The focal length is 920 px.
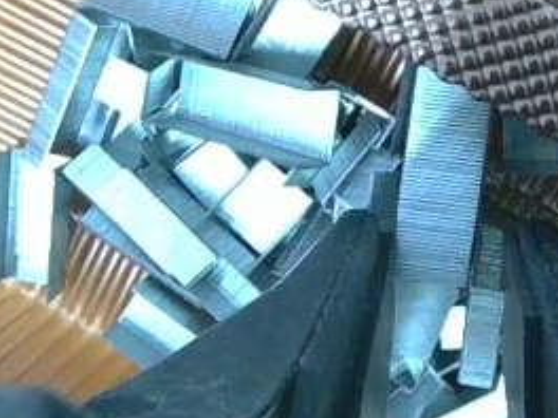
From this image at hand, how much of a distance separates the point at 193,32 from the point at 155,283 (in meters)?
0.050

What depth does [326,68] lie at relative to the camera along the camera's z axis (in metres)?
0.162

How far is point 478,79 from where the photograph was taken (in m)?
0.112

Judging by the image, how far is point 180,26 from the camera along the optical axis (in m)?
0.164

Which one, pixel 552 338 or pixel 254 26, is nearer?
pixel 552 338

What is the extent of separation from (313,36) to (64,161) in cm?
5.3

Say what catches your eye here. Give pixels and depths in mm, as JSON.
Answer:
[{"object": "staples", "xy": [191, 110], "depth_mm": 168}]

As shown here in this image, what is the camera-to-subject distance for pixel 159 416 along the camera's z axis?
0.074m

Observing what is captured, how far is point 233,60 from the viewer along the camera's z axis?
165 millimetres

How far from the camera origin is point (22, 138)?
18.8 centimetres

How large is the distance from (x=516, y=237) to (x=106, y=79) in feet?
0.265

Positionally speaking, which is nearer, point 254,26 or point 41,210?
point 254,26

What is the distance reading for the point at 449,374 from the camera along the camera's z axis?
169 mm

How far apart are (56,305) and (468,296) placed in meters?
0.086

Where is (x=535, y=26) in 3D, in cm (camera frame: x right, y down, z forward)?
(3.1, -2.2, 10.7)

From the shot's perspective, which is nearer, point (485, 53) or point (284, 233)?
point (485, 53)

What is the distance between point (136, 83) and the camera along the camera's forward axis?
167 mm

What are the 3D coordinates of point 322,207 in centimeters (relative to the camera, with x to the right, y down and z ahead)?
(0.8, 0.0, 16.8)
